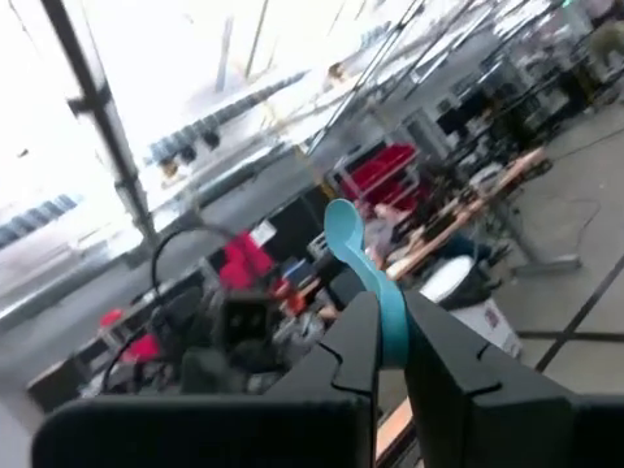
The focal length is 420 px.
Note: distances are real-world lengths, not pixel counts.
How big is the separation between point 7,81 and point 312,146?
282.4 centimetres

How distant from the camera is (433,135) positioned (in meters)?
4.921

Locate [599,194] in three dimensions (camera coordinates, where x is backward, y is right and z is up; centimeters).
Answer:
(-339.9, 247.0, 34.2)

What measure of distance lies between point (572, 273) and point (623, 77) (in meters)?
3.750

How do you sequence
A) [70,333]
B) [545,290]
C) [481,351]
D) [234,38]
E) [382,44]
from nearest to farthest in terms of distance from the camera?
1. [481,351]
2. [545,290]
3. [234,38]
4. [70,333]
5. [382,44]

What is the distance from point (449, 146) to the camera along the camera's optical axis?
16.200 feet

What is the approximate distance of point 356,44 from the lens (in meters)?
4.682

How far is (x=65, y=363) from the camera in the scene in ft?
13.618

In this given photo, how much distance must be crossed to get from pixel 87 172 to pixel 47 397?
7.003ft

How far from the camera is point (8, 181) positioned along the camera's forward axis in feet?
11.165

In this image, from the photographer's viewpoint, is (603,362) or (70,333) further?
(70,333)

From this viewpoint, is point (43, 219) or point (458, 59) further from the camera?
point (458, 59)

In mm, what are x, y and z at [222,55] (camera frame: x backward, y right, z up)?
(-3710, -761, 1546)

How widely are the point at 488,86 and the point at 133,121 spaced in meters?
3.897

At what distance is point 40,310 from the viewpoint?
420.6cm

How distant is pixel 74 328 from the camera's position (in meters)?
4.256

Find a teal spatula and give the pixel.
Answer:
(362, 276)

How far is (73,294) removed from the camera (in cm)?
430.4
